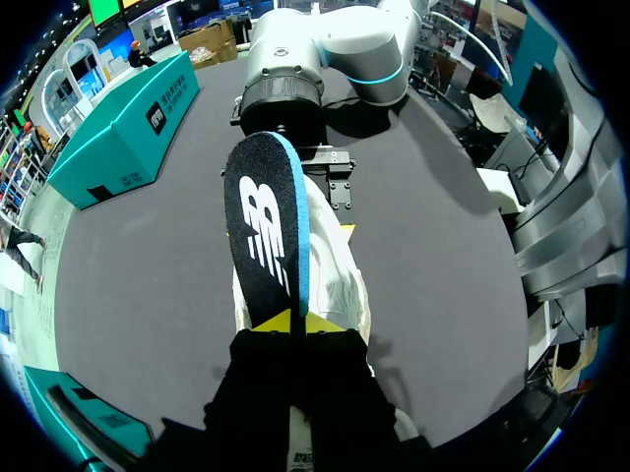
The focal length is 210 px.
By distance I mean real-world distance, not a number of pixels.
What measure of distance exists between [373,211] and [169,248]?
27.7 cm

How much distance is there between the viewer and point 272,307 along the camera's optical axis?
0.410ft

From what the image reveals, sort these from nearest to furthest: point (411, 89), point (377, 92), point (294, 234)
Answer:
point (294, 234) < point (377, 92) < point (411, 89)

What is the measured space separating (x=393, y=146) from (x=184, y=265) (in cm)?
36.8

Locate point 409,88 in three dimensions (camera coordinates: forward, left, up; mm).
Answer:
(427, -285, 411)

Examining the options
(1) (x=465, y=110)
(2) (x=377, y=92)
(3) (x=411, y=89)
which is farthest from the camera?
(1) (x=465, y=110)

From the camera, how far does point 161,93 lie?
0.860 feet

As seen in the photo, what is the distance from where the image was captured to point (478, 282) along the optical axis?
0.698ft

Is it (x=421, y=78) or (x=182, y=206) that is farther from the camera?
(x=421, y=78)

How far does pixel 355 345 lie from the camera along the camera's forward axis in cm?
7.6

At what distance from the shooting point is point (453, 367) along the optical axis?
0.555 ft

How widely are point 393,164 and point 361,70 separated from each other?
155 millimetres

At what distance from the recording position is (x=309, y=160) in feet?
0.614

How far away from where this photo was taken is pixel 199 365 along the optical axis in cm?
17.9

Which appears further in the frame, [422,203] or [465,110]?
[465,110]

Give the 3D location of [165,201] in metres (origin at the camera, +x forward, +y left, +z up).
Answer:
(0.271, 0.223, 0.053)

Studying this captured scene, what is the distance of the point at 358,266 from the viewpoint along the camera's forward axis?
0.229 metres

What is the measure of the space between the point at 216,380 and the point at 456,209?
0.396 m

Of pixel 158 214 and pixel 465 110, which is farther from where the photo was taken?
pixel 465 110

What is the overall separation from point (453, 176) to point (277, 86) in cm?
32.4

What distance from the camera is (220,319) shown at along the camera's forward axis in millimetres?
204

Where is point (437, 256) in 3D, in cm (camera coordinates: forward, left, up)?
(23.2, -16.9, -2.8)

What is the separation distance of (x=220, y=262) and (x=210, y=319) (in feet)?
0.227
